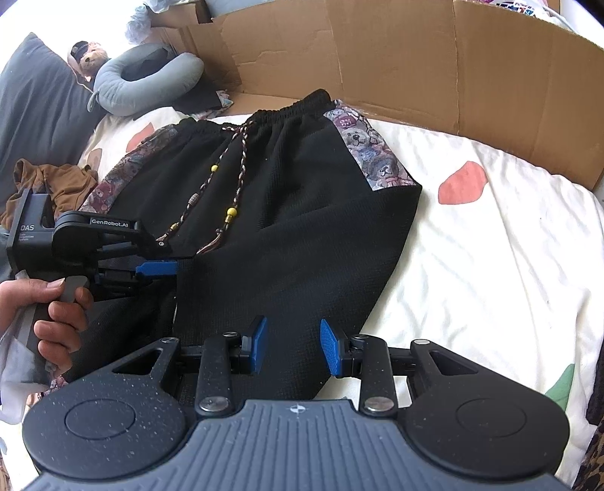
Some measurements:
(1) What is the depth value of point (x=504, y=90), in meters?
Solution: Around 0.230 meters
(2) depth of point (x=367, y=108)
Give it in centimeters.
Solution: Around 42.8 centimeters
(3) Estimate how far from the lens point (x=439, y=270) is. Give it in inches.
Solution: Around 9.3 inches
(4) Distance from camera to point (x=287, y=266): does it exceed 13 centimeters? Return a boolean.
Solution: True
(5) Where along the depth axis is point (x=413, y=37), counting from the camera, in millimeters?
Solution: Around 269 millimeters
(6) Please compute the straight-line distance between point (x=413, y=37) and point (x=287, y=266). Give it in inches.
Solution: Around 13.5 inches
